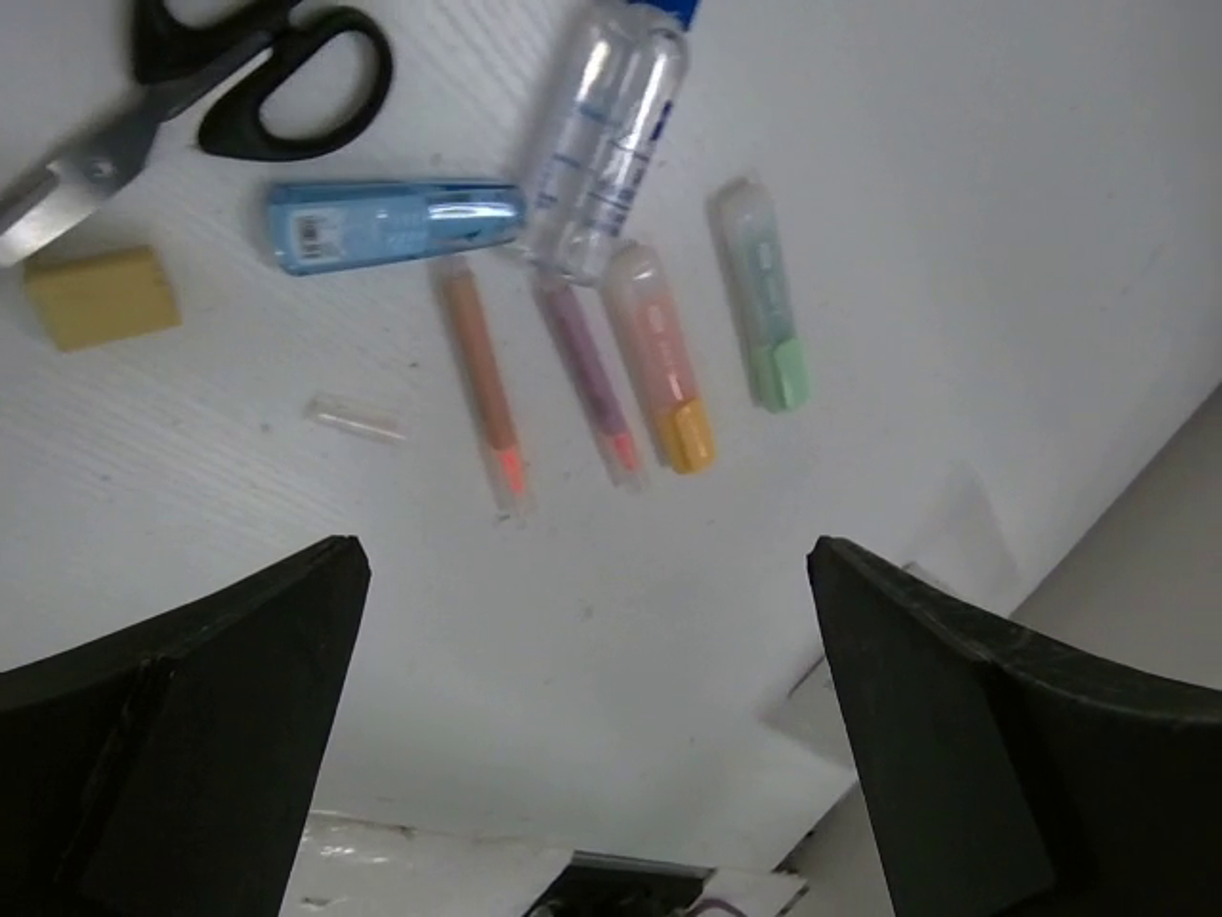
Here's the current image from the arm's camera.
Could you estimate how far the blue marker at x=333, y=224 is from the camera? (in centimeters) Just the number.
22.6
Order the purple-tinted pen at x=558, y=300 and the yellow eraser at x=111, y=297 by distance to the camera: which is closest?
yellow eraser
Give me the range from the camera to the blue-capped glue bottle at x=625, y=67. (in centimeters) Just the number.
24.0
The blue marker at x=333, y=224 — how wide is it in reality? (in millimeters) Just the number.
23
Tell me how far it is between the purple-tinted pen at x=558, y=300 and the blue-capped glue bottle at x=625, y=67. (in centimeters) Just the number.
8.4
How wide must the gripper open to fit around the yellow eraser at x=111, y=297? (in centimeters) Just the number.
2.3
